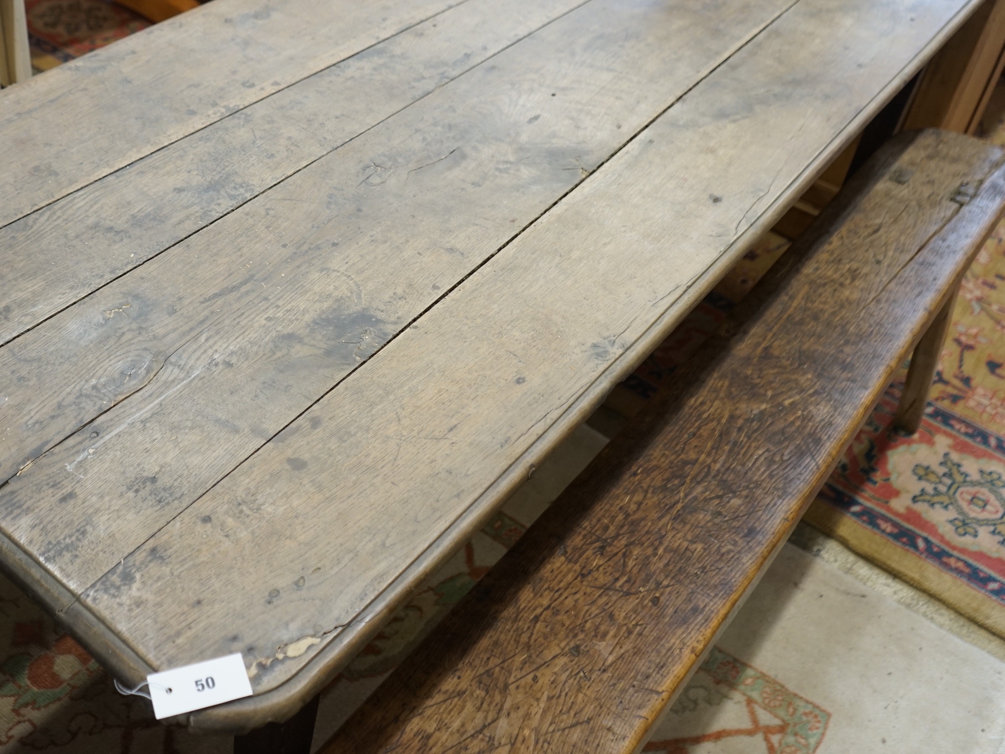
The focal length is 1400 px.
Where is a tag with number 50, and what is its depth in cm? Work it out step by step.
Position in the image: (198, 685)
Opposite edges: (151, 697), (246, 674)
Size in the image = sqrt((246 - 151)**2 + (697 - 674)**2) = 98 px
Actual size ~ 7.2 cm
Distance from the camera = focal length * actual size / size in the image = 1400 * 7.2 / 98 = 102.9 cm
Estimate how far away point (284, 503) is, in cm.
116.2
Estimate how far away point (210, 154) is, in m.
1.528
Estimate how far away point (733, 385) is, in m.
1.606
